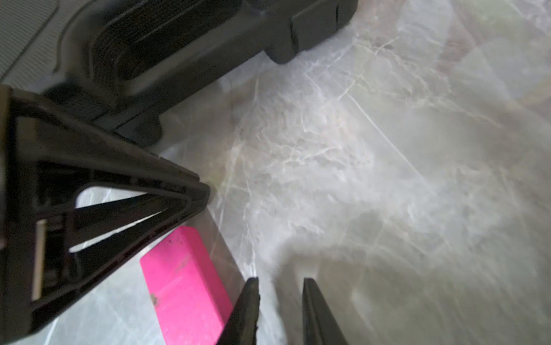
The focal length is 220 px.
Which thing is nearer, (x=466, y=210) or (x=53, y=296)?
(x=53, y=296)

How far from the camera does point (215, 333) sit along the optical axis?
0.09 m

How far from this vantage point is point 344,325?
9.8cm

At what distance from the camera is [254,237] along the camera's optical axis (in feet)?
0.40

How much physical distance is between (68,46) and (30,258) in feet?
0.34

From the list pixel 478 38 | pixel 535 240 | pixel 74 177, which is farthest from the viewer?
pixel 478 38

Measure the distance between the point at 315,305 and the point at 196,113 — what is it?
14.1cm

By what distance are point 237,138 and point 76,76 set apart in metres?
0.09

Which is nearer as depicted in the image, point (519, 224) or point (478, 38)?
point (519, 224)

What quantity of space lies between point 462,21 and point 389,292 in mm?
161

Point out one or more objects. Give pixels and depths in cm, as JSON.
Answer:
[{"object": "magenta block", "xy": [187, 291], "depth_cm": 10.3}]

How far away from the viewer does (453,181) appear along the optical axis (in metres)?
0.11

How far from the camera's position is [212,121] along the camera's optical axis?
0.16 m

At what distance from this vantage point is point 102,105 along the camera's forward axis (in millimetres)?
116

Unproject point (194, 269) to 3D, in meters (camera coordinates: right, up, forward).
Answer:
(-0.039, -0.043, 0.106)

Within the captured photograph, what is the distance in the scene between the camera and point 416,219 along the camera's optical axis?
105 mm

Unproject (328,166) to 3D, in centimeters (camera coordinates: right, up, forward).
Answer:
(3.1, 0.3, 12.4)

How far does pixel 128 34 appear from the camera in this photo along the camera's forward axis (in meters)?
0.13
